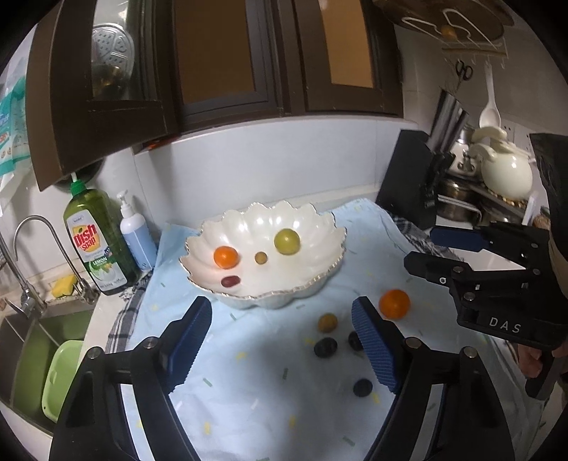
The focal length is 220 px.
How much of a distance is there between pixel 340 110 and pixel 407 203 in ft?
0.99

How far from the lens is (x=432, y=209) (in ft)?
1.41

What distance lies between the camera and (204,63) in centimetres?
40.5

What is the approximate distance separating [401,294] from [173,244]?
44.6cm

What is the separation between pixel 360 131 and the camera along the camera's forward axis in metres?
0.48

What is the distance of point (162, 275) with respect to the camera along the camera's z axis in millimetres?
399

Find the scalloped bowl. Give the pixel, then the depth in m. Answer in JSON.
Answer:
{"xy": [263, 227], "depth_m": 0.473}

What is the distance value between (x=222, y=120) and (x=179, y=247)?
1.091 ft

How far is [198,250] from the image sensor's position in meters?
0.39

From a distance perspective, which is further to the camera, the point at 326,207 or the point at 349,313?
the point at 326,207

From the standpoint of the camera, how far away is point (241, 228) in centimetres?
46.6

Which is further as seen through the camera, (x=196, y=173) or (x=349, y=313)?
(x=196, y=173)

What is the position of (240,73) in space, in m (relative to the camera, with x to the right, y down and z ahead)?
(-0.109, -0.449, 0.452)

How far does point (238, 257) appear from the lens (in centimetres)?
42.1

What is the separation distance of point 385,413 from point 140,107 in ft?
1.72

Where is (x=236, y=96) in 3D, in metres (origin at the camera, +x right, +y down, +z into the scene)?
(-0.120, -0.383, 0.479)

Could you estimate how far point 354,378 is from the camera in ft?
0.68

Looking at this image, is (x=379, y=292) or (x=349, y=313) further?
(x=379, y=292)
